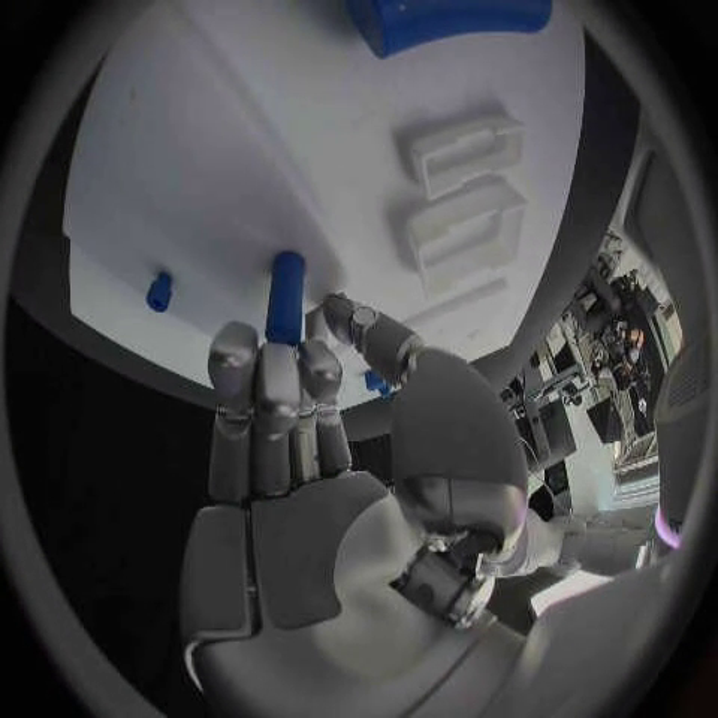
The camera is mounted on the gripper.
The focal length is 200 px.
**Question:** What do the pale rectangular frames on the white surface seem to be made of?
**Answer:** They seem to be made of plastic.

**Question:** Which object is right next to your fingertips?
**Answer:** A blue cylinder

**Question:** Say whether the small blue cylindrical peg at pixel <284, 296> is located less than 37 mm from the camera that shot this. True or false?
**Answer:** False

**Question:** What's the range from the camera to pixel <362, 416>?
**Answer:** Approx. 465 mm

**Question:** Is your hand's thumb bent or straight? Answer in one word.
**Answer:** Bent

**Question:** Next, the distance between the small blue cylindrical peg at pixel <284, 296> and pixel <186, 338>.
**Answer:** Approx. 136 mm

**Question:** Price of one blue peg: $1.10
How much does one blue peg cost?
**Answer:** $1.10

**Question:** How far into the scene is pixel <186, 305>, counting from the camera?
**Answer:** Approx. 106 mm

